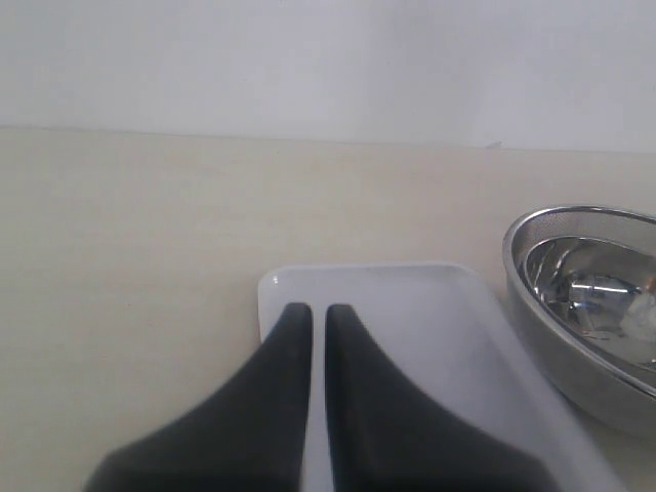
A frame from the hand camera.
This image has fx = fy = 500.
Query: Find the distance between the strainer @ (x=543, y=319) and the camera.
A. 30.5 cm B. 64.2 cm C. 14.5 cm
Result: A
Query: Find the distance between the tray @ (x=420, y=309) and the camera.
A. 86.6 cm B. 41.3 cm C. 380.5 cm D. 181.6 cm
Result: B
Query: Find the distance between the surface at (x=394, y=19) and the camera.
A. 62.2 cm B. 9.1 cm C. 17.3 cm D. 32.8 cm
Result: A
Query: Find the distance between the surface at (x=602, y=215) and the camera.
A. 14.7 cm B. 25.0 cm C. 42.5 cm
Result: C
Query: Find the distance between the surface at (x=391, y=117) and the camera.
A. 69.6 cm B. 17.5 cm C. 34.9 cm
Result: A
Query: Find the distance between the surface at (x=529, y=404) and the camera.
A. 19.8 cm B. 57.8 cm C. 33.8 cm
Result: C
